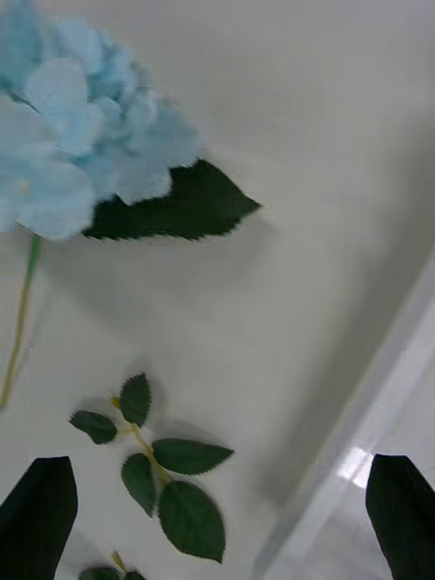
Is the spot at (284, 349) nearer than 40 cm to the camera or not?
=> yes
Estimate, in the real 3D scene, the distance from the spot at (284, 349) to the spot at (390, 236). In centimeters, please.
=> 8.8
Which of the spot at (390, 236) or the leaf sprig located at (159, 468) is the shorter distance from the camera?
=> spot at (390, 236)
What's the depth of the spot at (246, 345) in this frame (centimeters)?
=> 22.5
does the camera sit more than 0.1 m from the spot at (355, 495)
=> yes
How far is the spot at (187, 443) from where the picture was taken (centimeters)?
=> 25.0
